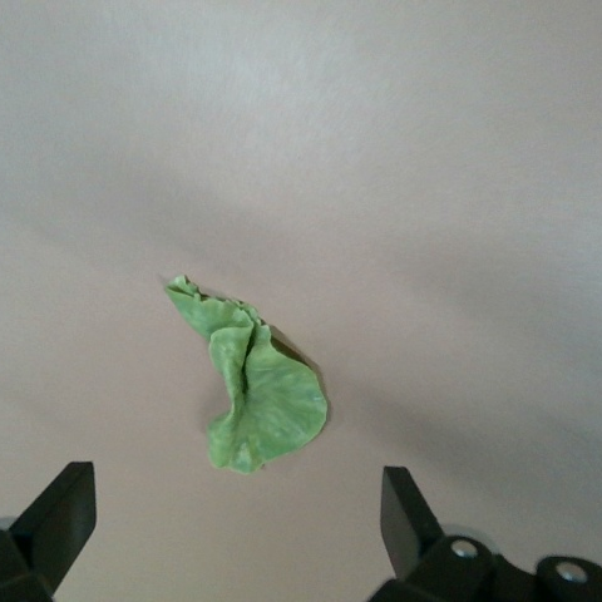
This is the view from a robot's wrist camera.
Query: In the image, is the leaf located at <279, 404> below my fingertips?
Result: no
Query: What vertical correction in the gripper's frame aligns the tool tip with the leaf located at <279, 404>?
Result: down: 2.0cm
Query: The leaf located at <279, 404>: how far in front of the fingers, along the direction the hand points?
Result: 17.0cm
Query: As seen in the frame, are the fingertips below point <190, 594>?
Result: no
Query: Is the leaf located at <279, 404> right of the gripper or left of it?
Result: right
